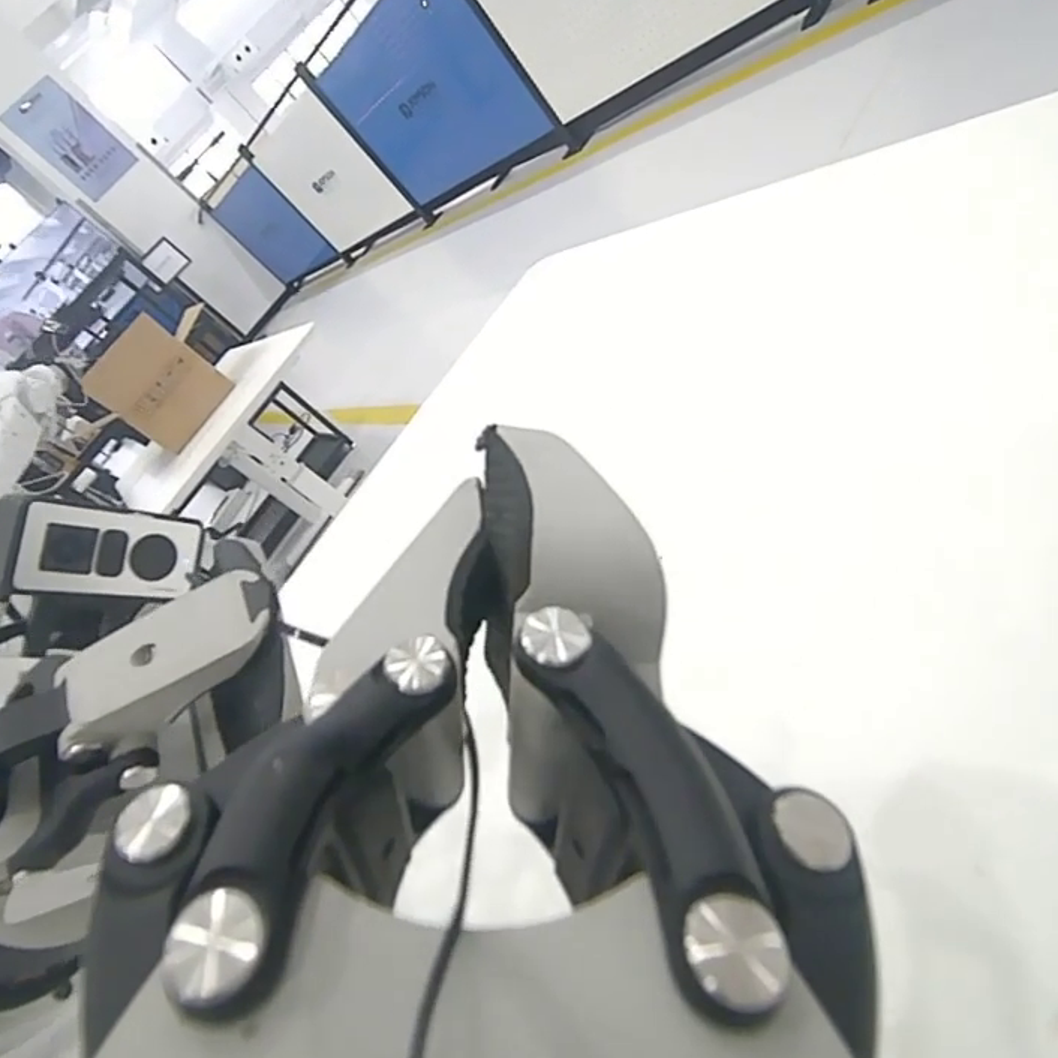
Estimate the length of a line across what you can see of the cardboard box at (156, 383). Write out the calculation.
Physical size ≈ 22.4 cm
Edges: (126, 421), (188, 345)
Apparent size = sqrt((188 - 126)^2 + (421 - 345)^2) = 98 px
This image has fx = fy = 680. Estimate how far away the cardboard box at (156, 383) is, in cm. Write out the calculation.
Depth = focal length * physical size / apparent size = 680 * 22.4 / 98 = 155.4 cm
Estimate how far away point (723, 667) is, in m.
0.27
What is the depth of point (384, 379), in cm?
289.5
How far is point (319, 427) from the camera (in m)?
2.67
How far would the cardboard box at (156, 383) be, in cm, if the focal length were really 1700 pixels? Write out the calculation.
Depth = focal length * physical size / apparent size = 1700 * 22.4 / 98 = 388.6 cm
